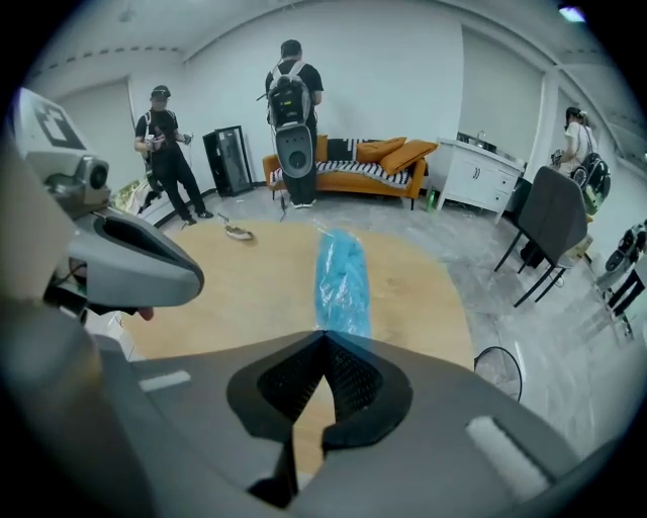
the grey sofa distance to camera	Not in the image
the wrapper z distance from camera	0.4 feet
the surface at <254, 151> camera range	6.5 feet
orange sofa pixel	<355, 167>
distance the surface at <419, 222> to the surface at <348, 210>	2.3 feet
